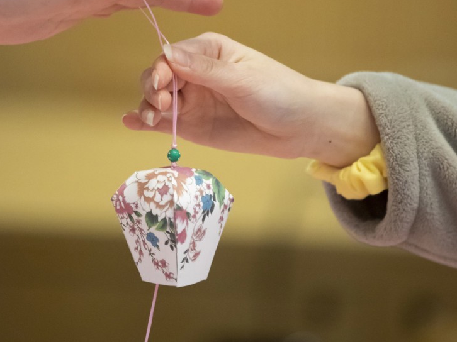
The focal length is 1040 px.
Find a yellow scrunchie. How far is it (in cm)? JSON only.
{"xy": [355, 175], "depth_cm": 73.9}
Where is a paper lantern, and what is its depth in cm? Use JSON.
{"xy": [173, 222], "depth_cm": 60.8}
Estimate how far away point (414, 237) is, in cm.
74.5
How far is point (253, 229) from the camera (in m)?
1.051
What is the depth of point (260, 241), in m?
1.060
